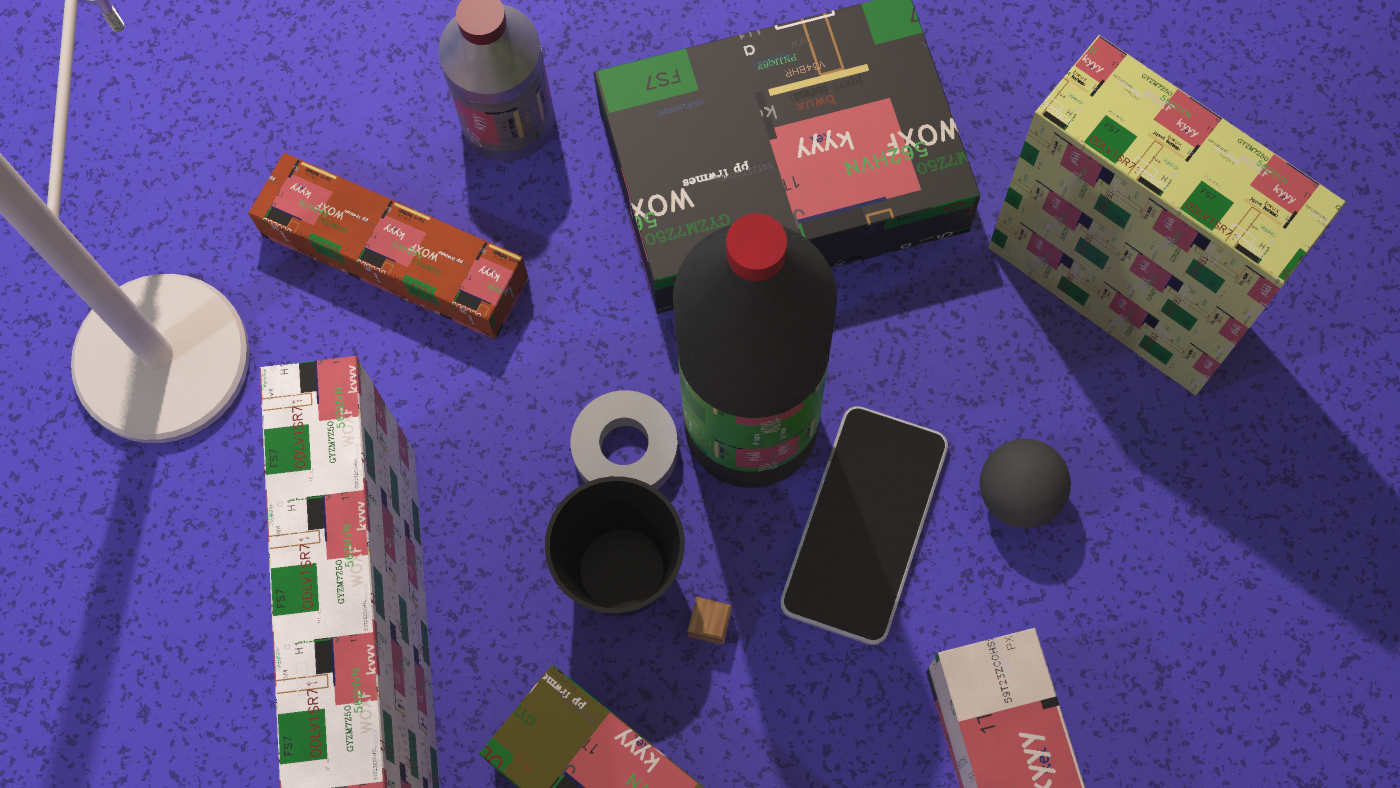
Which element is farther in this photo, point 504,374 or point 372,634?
point 504,374

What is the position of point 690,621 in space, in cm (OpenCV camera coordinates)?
(-0.6, 14.2, 114.2)

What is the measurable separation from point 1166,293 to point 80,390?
698 millimetres

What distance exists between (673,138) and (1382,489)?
0.511m

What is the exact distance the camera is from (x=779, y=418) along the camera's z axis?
1050 mm

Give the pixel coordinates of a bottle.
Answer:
[497,80]

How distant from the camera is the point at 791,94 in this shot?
3.957ft

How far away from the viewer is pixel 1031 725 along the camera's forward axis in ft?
3.501

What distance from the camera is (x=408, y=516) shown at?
3.733ft

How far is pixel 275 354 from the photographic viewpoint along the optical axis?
122.3 cm

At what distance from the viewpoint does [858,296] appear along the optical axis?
4.030 ft

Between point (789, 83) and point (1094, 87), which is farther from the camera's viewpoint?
point (789, 83)

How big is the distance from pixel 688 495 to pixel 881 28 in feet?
1.102

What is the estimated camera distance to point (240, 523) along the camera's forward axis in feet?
3.898

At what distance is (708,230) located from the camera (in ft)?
3.864

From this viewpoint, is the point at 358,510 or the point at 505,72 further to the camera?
the point at 505,72

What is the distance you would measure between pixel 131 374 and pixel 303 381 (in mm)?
250

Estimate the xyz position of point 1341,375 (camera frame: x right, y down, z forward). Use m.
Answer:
(0.422, -0.012, 1.205)
